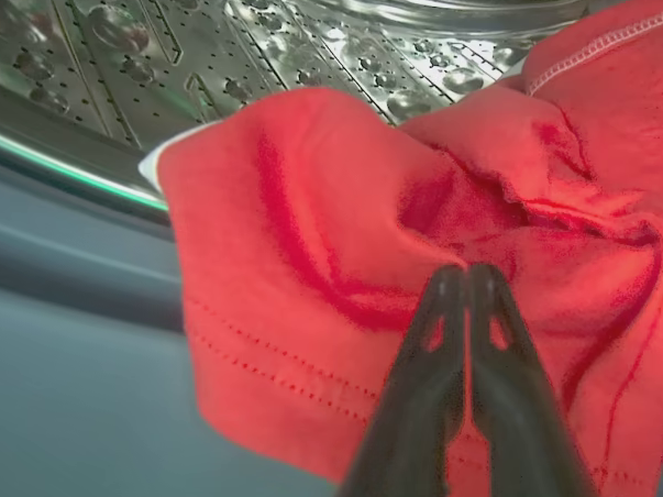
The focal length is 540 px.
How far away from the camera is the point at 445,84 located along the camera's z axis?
343mm

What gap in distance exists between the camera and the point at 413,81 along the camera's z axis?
0.344 metres

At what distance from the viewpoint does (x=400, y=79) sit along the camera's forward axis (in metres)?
0.345

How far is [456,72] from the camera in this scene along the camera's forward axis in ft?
1.144

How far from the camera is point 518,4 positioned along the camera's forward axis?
35.2cm

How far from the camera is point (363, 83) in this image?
342mm
